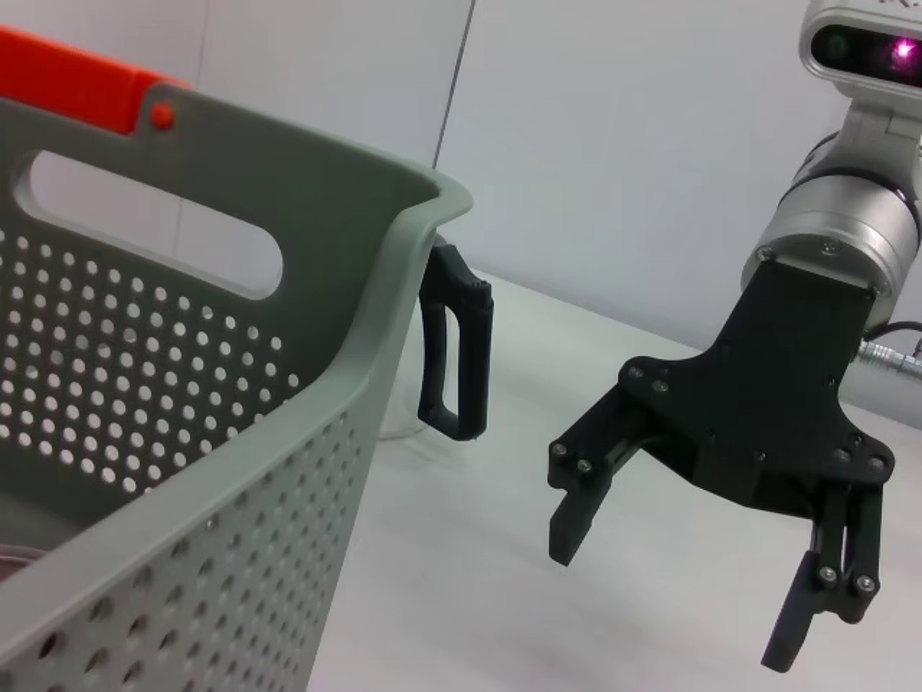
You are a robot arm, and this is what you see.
the black handle at (x=453, y=287) overall length: 4.2 in.
the black handle at (x=453, y=287) camera distance: 18.4 in.
